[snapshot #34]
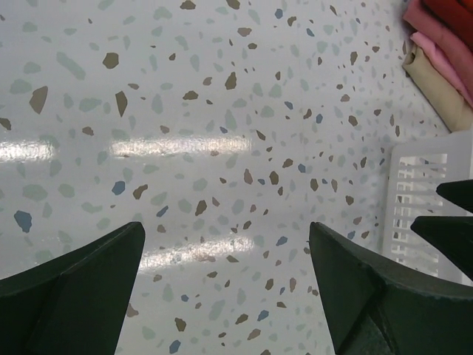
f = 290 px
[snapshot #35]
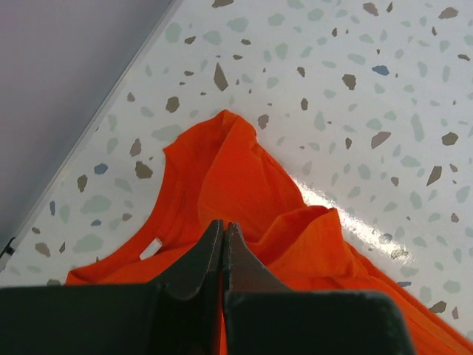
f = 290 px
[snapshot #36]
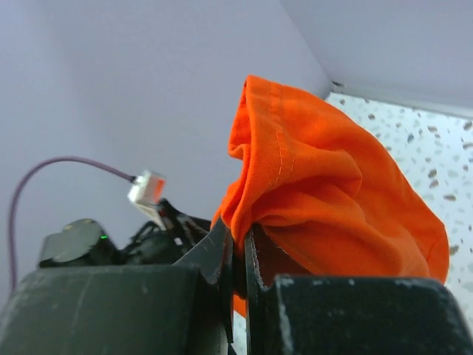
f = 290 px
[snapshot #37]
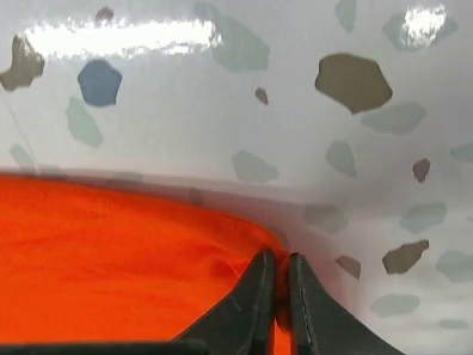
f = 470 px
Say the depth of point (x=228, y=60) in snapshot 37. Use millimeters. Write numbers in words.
one hundred twenty-eight millimetres
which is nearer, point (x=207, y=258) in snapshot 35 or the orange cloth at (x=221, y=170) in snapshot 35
point (x=207, y=258) in snapshot 35
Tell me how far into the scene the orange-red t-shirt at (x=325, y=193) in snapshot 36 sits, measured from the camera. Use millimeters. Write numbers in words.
one hundred forty-one millimetres
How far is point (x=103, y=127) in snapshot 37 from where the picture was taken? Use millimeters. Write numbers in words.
one hundred forty-eight millimetres
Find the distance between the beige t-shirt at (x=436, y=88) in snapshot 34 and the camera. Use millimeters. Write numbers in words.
five hundred twenty-seven millimetres
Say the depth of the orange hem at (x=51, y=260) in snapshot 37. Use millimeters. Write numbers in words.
one hundred eighty-nine millimetres
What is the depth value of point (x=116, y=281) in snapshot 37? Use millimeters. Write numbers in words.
one hundred eighty-nine millimetres
